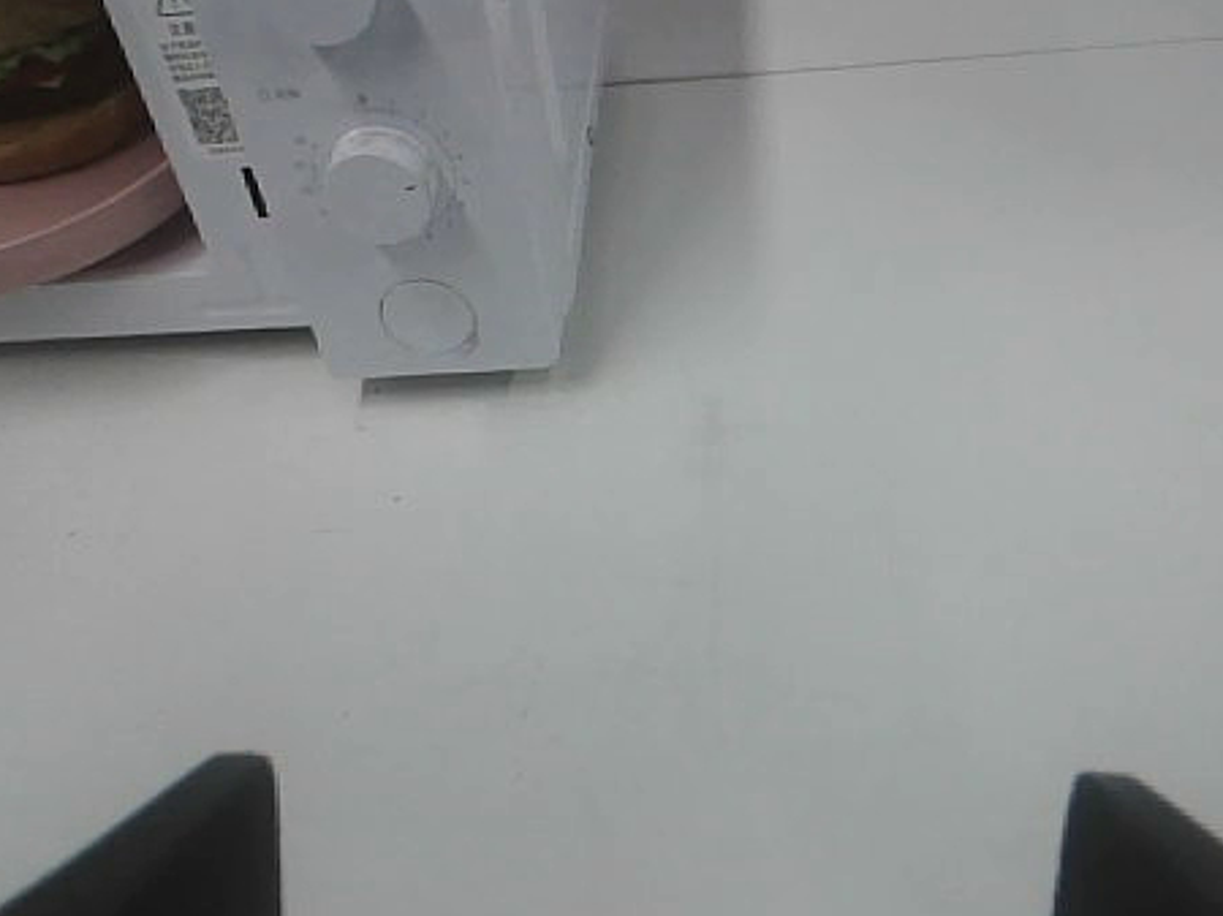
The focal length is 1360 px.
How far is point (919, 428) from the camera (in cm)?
50.8
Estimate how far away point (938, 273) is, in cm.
56.8
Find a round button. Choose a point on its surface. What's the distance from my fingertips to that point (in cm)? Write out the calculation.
Where the fingertips would meet: at (684, 857), depth ≈ 12.0 cm
Round button: at (387, 188), depth ≈ 44.9 cm
Ahead = object depth - fingertip depth = 44.9 - 12.0 = 32.9 cm
Right of the fingertips ≈ -9.7 cm
Down from the fingertips ≈ -13.5 cm
Distance = √(ahead² + right² + down²) = √(32.9² + (-9.7)² + (-13.5)²) = 36.9 cm
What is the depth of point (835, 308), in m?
0.558
